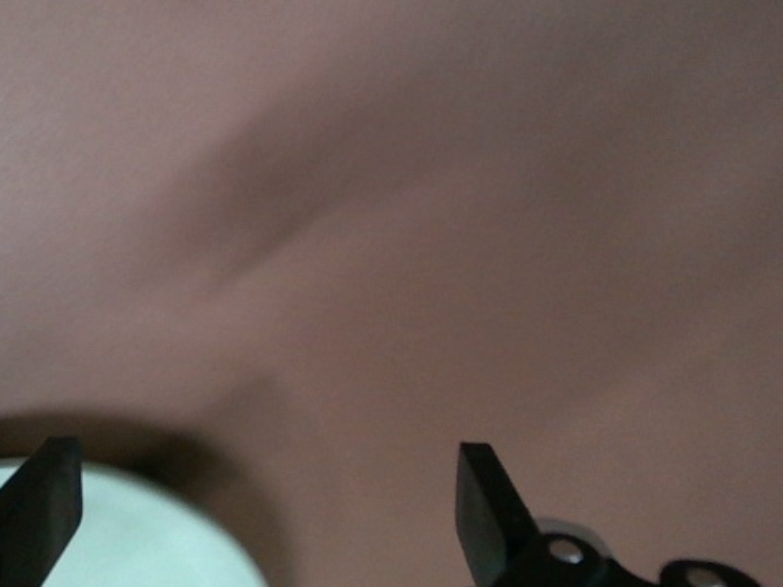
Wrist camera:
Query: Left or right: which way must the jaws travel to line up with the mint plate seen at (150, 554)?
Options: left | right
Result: left
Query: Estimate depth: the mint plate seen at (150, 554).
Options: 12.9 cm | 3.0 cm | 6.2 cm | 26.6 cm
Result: 26.6 cm
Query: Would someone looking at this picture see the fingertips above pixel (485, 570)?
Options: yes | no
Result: yes
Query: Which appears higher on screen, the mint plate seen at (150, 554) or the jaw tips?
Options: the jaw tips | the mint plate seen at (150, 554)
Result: the jaw tips
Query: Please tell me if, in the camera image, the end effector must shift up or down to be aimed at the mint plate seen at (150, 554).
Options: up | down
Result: down
